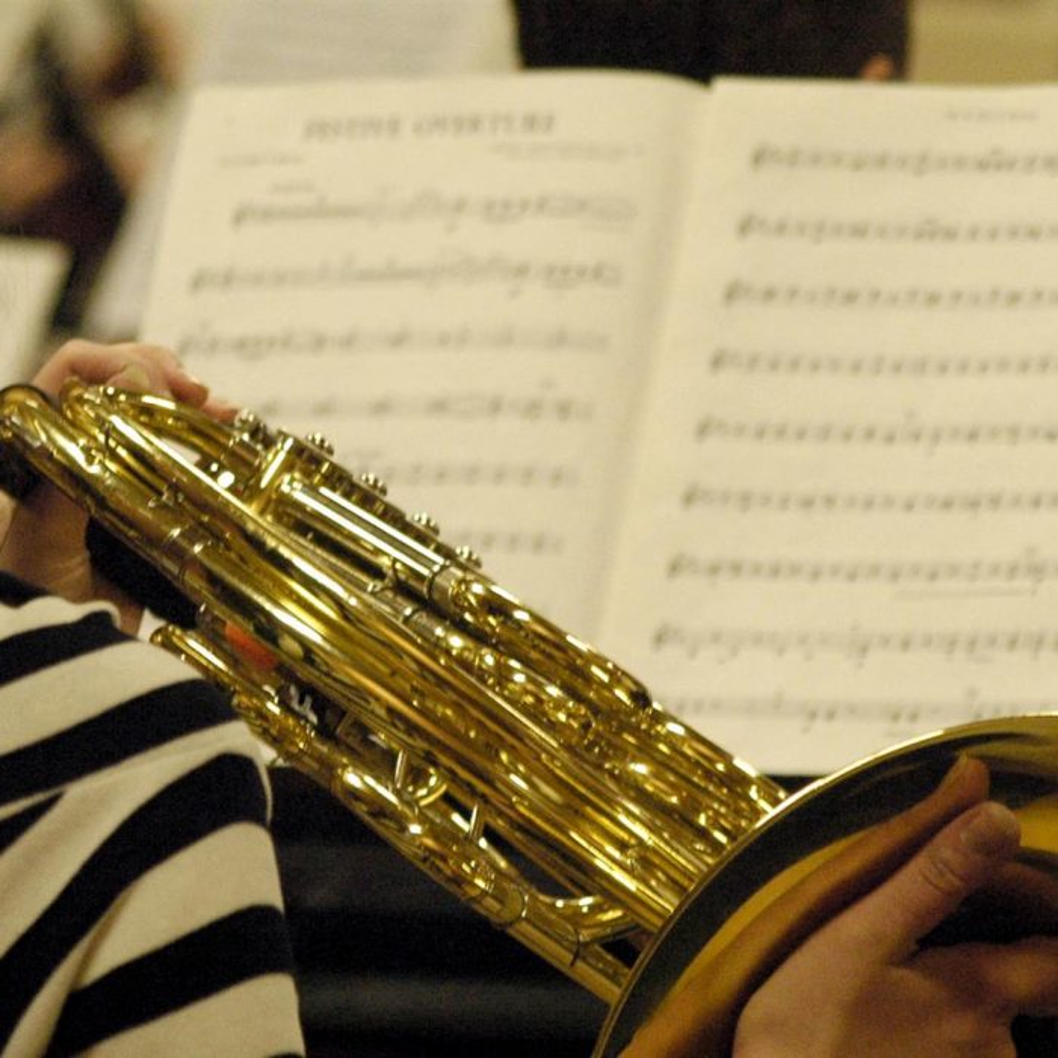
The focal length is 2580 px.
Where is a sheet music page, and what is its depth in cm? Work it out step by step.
Location: (439, 292)
Edges: (194, 106), (624, 437)
Size in pixels = √((624 - 194)² + (437 - 106)²) = 543 px
Physical size ≈ 24.0 cm
Depth = focal length · physical size / size in pixels = 2580 · 24.0 / 543 = 114.0 cm
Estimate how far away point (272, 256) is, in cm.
115.9
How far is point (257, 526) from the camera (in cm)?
92.4
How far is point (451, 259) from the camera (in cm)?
114.2
